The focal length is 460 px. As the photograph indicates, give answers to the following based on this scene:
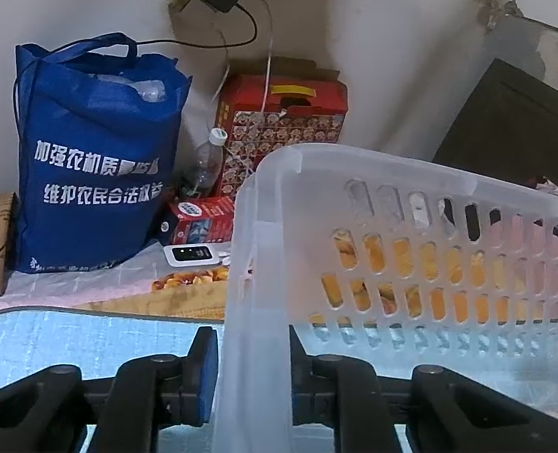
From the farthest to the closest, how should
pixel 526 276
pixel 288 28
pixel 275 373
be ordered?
pixel 288 28 → pixel 526 276 → pixel 275 373

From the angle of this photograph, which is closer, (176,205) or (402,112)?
(176,205)

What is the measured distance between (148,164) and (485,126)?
850mm

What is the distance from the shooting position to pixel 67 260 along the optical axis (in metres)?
0.665

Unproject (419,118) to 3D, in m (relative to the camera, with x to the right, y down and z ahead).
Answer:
(0.362, -0.276, 1.111)

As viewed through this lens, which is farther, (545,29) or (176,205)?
(545,29)

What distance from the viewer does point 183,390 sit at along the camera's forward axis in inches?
3.56

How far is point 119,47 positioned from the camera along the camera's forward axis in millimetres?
651

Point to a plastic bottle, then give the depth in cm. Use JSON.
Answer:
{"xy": [206, 161], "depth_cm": 83.8}

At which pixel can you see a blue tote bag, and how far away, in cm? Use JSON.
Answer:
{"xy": [96, 155], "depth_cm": 59.8}

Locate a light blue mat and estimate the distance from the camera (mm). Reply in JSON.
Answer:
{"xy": [72, 339], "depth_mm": 235}

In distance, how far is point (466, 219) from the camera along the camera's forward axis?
221mm

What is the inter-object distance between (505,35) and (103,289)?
1139 mm

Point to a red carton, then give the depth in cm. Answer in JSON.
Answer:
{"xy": [286, 130], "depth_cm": 86.7}

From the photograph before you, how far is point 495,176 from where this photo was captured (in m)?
1.038

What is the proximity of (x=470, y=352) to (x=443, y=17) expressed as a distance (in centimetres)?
94.4

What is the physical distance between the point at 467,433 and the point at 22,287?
70.2cm

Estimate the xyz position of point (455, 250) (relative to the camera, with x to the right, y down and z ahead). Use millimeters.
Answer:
(91, 12, 223)

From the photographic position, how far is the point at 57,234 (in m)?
0.637

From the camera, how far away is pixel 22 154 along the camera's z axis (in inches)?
22.89

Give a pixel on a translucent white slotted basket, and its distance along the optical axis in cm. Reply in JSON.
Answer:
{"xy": [458, 192], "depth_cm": 20.9}

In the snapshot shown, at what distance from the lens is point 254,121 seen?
821 mm
